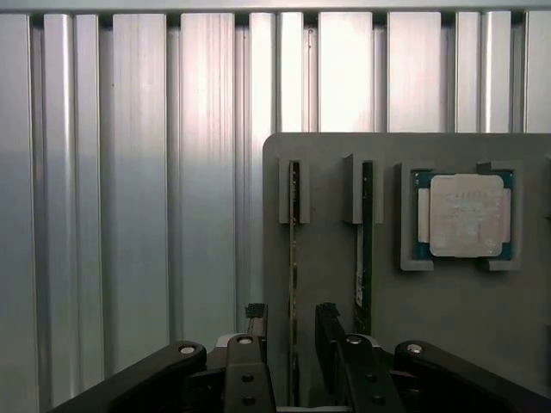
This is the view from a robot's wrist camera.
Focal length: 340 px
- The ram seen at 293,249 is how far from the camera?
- 171mm.
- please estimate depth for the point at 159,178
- 198mm.
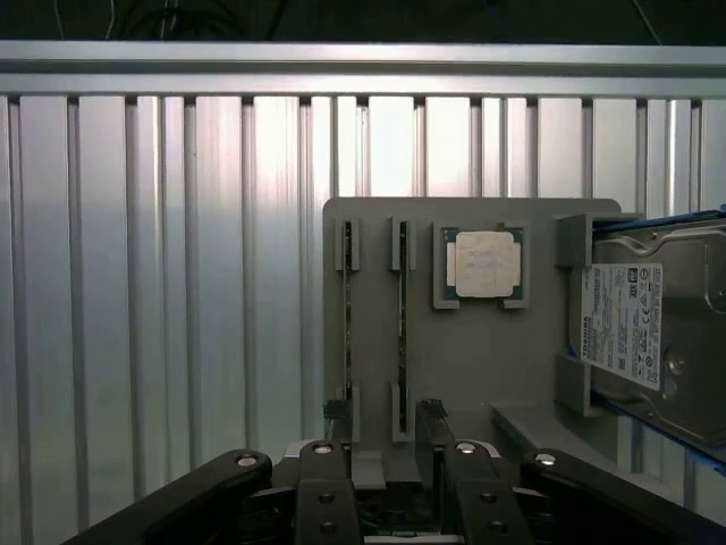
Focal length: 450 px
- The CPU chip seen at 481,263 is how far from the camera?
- 292mm.
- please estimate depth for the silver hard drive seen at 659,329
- 213mm.
